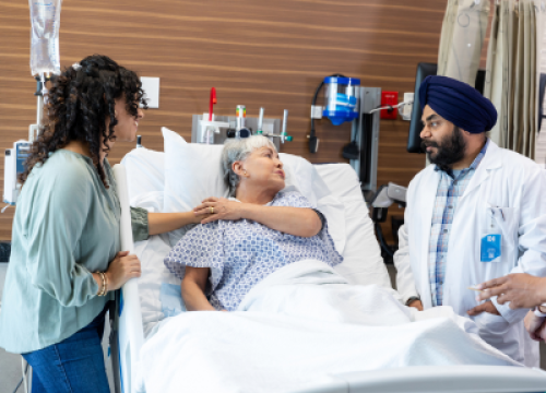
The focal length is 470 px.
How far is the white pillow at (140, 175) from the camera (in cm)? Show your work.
Opposite edges: (143, 147), (143, 207)
Real span ≈ 29.4 cm
Apparent span = 207 − 147 = 60 px
Distance = focal length × real span ÷ apparent span = 470 × 29.4 ÷ 60 = 230.3 cm
